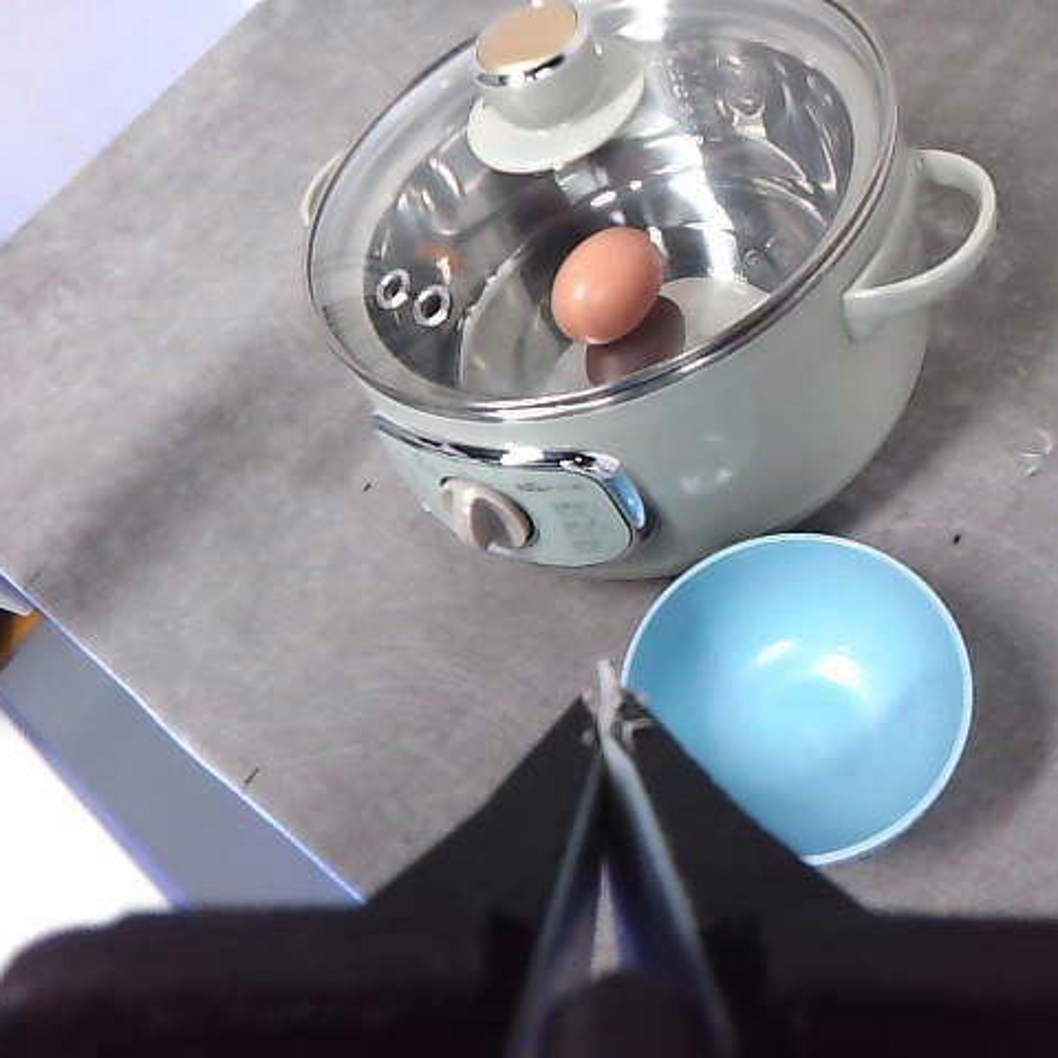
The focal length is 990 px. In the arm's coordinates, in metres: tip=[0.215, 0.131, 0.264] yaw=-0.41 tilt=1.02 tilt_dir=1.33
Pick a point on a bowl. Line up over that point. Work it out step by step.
Bowl: at (799, 688)
Spot straight below the gripper: (804, 1041)
Gap right in the image ≈ 0.013 m
Gap up in the image ≈ 0.121 m
Image right, in the arm's axes = (cos(yaw), sin(yaw)) = (cos(-0.41), sin(-0.41)) = (0.917, -0.399)
Image up, in the arm's axes = (-sin(yaw), cos(yaw)) = (0.399, 0.917)
Move = gap right × image right + gap up × image up = 0.013 × (0.917, -0.399) + 0.121 × (0.399, 0.917) = (0.060, 0.106) m
Target = tip + move = (0.215, 0.131) + (0.060, 0.106) = (0.275, 0.237) m
Length of the move = √(0.060² + 0.106²) = 0.122 m
Lined up before moving (within 0.02 m)? 0.122 ≥ 0.02, so no
